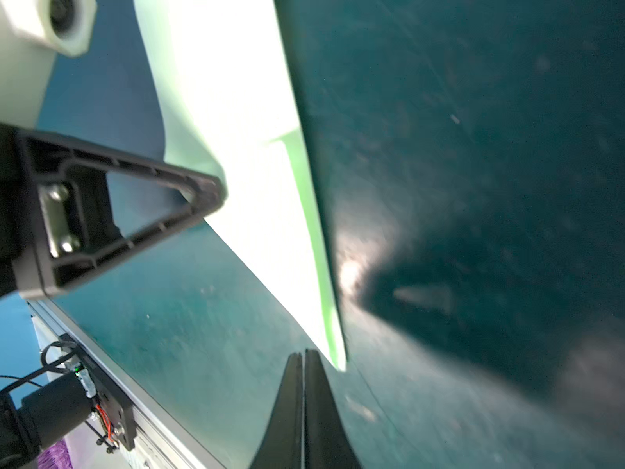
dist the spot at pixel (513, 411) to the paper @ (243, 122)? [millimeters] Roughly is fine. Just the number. 146
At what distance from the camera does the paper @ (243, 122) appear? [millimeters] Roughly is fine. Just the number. 118
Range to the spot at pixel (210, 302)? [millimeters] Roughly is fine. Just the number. 171
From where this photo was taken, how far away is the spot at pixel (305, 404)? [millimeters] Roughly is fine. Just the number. 76
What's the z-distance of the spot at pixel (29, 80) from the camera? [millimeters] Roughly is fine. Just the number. 113
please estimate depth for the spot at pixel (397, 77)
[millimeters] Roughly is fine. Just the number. 85
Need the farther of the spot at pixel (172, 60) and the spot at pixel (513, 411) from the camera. spot at pixel (172, 60)
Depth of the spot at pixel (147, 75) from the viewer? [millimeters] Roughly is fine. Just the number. 146
